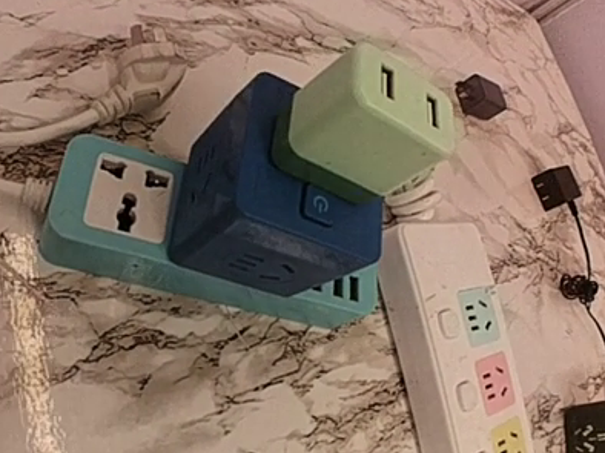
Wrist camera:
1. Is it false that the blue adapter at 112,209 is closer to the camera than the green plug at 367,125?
yes
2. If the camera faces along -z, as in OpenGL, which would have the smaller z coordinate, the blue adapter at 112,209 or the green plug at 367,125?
the blue adapter
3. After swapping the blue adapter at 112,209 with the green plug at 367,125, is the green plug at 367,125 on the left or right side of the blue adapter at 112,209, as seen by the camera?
left
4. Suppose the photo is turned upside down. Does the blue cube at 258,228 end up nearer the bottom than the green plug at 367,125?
no
